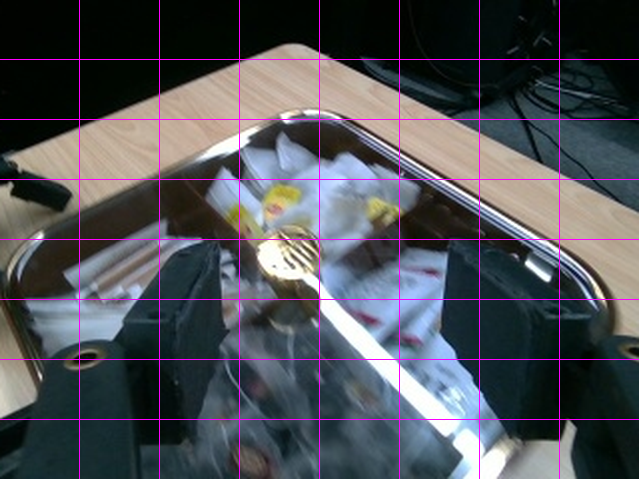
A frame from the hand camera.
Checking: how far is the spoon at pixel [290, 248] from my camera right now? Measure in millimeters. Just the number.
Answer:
254
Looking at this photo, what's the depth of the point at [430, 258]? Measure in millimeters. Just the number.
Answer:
279
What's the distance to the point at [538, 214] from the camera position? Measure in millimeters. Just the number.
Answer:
354
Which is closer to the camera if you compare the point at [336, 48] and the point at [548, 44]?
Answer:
point at [336, 48]
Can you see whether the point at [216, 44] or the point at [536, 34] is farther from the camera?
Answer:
point at [536, 34]
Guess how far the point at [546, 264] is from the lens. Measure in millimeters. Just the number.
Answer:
249
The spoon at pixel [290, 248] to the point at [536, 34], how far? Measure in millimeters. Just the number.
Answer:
1792
